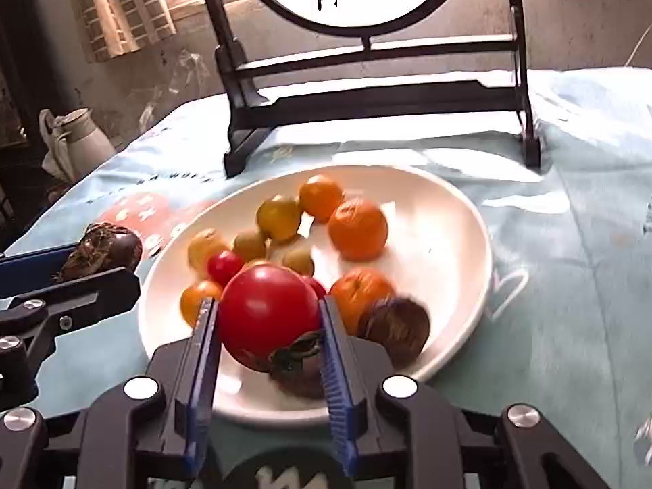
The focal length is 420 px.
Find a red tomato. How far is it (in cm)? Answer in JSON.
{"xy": [267, 307], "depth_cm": 10.7}
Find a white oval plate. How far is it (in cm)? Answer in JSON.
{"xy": [436, 259], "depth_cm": 28.6}
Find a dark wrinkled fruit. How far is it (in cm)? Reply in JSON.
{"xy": [395, 323], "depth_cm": 21.0}
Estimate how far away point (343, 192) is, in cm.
37.7
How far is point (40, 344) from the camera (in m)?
0.11
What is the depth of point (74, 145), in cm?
100.9
